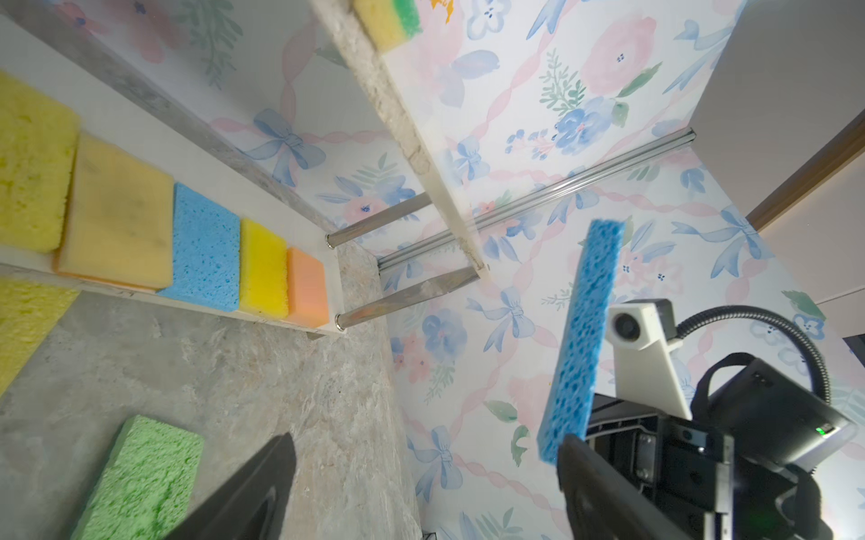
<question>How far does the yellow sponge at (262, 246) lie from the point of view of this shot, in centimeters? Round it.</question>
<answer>40 centimeters</answer>
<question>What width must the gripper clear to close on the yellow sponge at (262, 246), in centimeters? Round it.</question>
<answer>6 centimeters</answer>
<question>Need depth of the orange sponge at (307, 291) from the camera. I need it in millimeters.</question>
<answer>445 millimeters</answer>
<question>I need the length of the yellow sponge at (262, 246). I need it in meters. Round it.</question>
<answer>0.12 meters</answer>
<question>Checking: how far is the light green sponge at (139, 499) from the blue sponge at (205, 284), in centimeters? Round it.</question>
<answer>18 centimeters</answer>
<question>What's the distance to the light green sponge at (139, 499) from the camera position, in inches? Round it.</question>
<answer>10 inches</answer>
